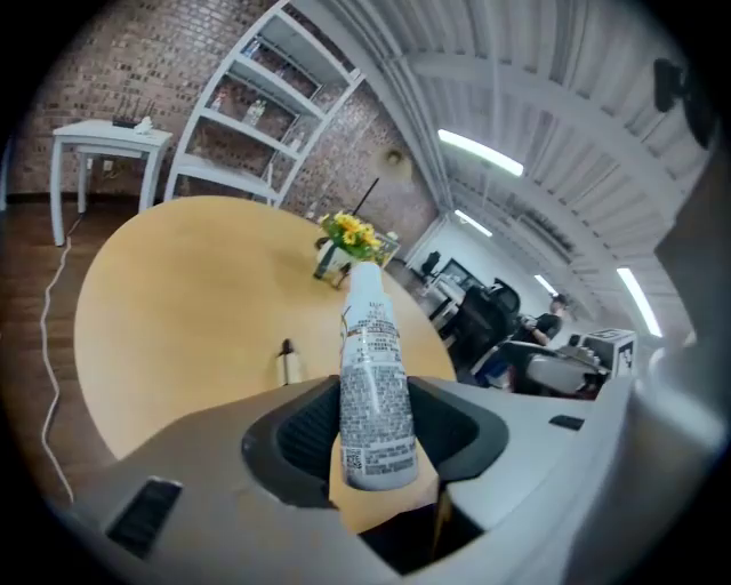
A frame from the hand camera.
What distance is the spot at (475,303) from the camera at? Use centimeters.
About 108.5 centimeters.
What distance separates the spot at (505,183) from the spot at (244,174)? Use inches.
I'd say 142.6 inches.
